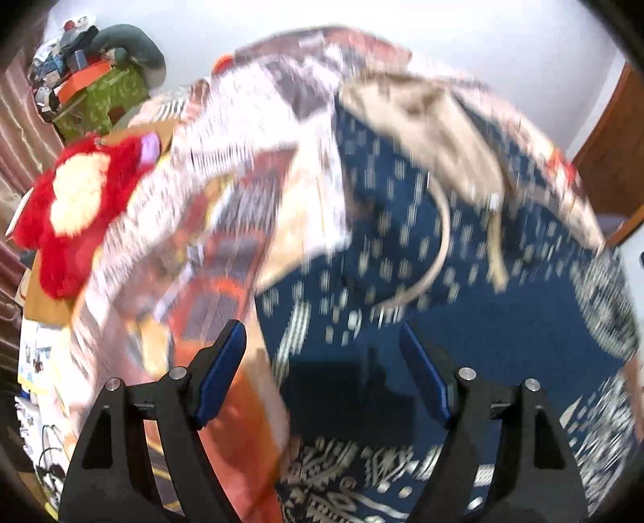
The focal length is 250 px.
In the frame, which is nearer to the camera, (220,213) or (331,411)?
(331,411)

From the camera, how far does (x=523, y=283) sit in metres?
0.186

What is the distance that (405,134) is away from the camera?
0.217 m

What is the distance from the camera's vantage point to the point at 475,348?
0.173 m

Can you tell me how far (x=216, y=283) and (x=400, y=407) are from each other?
0.586 ft

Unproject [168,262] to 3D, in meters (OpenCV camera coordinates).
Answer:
(-0.135, 0.003, 0.186)

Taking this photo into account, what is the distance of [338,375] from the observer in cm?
17.3

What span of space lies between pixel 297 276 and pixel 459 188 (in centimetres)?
17.8

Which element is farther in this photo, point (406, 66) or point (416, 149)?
point (406, 66)

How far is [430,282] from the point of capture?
197 millimetres

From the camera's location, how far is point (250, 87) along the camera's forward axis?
12.74 inches

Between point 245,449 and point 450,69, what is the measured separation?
0.764 metres

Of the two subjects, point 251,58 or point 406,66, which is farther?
point 406,66

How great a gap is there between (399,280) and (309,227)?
98 millimetres

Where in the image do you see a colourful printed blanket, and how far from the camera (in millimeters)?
(226, 225), 218 millimeters

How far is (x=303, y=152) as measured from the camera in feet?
0.795

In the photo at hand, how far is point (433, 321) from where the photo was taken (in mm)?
194

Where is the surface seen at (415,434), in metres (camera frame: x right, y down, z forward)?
(0.069, 0.130, 0.140)
